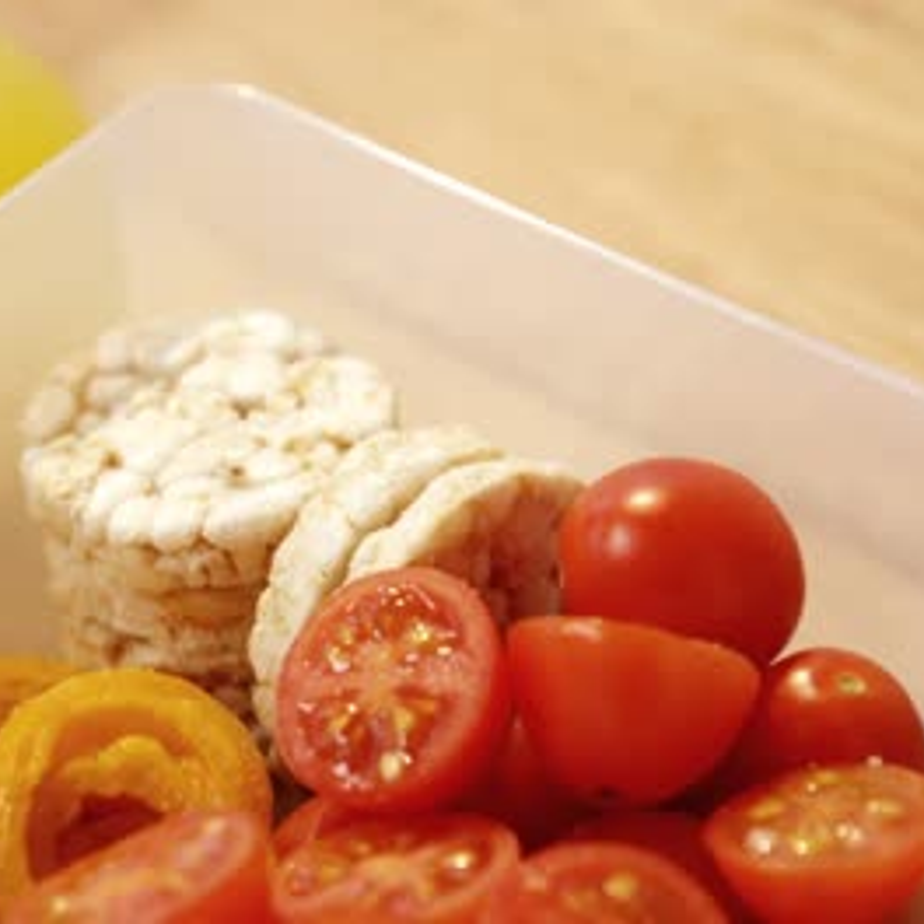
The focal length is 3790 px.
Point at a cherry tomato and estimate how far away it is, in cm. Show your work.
Pixel: (624, 705)
Edge pixels: (512, 680), (740, 729)
Span in the image = √((740 − 512)² + (729 − 680)²) = 233 px
Actual span ≈ 2.7 cm
Depth = focal length × actual span ÷ span in the image = 3790 × 2.7 ÷ 233 = 43.9 cm
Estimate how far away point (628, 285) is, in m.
0.521
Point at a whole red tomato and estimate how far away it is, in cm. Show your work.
Pixel: (684, 554)
Edge pixels: (565, 516), (803, 593)
Span in the image = √((803 − 565)² + (593 − 516)²) = 250 px
Actual span ≈ 3.1 cm
Depth = focal length × actual span ÷ span in the image = 3790 × 3.1 ÷ 250 = 47.0 cm
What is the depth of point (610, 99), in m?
0.621
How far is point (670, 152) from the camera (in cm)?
60.6
